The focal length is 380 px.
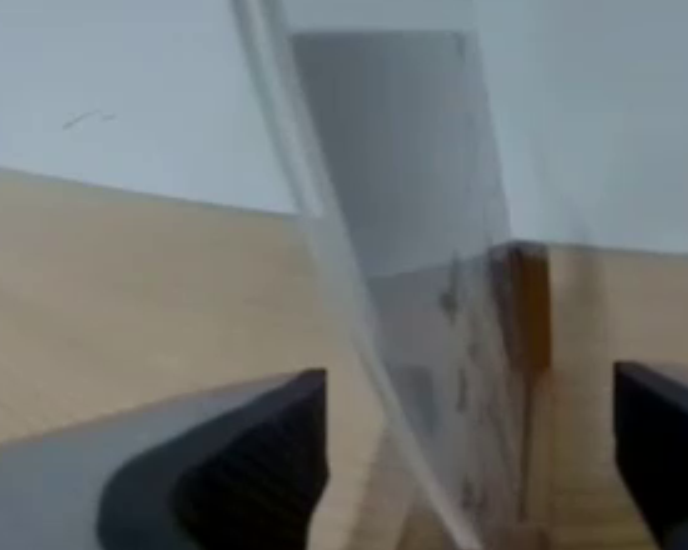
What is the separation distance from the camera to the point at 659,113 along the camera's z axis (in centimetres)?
15.1

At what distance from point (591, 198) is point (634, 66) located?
0.286ft

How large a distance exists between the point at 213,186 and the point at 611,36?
298 millimetres

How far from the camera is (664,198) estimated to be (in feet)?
0.582

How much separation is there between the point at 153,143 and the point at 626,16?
0.352m

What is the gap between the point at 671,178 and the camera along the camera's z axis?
0.168 metres

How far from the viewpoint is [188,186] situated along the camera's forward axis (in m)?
0.313

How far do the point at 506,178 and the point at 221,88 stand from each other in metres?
0.205

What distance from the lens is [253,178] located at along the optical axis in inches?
11.13

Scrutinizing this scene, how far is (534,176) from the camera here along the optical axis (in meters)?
0.204

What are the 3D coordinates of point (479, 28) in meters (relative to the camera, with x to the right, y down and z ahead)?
(0.067, -0.133, 0.166)

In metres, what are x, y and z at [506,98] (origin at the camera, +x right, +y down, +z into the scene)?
(0.089, -0.099, 0.183)

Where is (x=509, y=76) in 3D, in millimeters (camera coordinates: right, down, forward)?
(88, -110, 175)

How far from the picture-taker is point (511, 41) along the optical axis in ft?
0.535

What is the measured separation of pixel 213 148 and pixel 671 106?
314mm

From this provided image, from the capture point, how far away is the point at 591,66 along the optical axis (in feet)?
0.501

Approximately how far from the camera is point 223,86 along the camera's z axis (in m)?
0.247
